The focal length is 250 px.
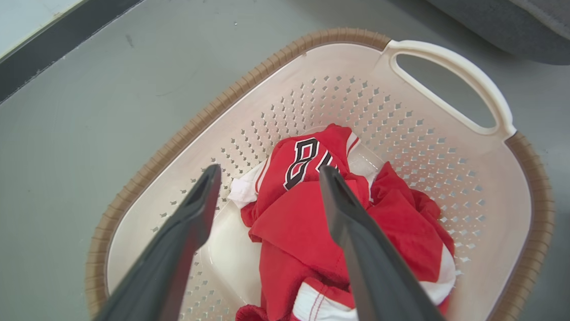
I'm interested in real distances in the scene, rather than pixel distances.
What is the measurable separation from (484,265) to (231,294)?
24.2cm

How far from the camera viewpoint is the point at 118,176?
0.33 meters

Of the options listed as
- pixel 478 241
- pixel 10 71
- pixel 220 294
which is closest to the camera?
pixel 478 241

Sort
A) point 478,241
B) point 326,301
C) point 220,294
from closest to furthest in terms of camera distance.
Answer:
point 326,301 < point 478,241 < point 220,294

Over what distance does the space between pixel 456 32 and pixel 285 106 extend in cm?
36.3

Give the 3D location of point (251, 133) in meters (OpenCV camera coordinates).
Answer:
(-0.033, -0.026, 0.240)

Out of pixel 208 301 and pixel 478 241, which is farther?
pixel 208 301

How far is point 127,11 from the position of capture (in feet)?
1.30

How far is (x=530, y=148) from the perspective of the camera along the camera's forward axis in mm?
178

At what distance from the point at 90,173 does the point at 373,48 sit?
1.259ft

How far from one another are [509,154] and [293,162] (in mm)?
171

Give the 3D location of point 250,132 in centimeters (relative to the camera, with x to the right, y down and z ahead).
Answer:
(-3.3, -2.7, 23.7)

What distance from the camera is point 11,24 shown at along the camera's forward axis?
0.974 feet

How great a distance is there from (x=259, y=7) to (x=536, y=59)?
39.0 cm

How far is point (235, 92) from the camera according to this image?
0.603 ft

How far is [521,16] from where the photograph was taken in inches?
10.82

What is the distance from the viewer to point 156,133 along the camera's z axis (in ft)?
1.13

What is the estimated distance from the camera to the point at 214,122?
187mm

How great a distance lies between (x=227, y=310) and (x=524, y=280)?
250 mm

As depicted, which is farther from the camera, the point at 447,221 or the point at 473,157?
the point at 447,221

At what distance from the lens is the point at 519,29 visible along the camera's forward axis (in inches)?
11.24

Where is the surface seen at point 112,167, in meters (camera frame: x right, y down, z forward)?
(-0.243, 0.009, 0.329)

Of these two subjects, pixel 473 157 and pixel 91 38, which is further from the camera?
pixel 91 38
